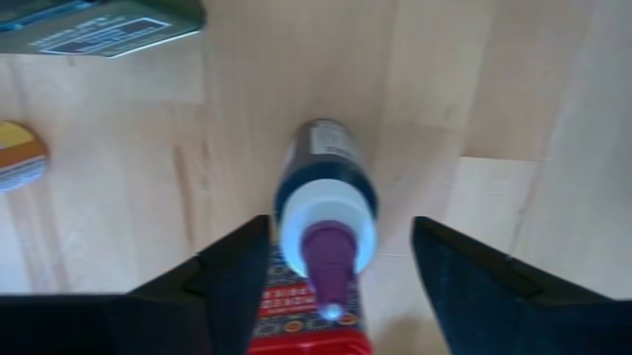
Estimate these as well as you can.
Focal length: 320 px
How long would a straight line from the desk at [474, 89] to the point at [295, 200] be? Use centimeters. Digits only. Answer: 12.8
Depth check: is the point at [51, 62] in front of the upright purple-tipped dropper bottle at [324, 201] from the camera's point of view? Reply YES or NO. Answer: NO
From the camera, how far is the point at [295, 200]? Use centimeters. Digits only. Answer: 9.0
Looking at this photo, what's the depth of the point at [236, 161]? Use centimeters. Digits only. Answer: 18.0
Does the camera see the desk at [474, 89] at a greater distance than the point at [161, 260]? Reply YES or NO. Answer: NO
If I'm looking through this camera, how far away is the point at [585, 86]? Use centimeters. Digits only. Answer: 16.6
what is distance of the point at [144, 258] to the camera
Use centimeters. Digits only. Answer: 20.2
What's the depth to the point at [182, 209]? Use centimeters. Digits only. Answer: 19.1
